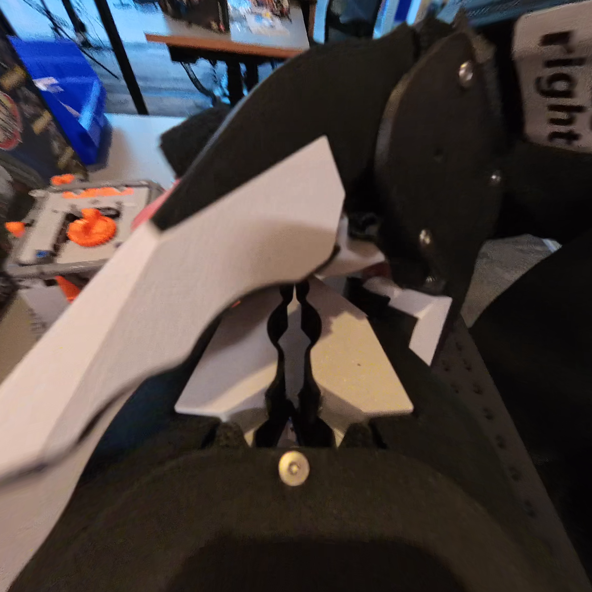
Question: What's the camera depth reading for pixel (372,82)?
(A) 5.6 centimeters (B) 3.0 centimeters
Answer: A

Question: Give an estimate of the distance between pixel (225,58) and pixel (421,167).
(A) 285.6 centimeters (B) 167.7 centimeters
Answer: B

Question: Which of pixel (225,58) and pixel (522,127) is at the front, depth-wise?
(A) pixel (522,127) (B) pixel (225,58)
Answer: A

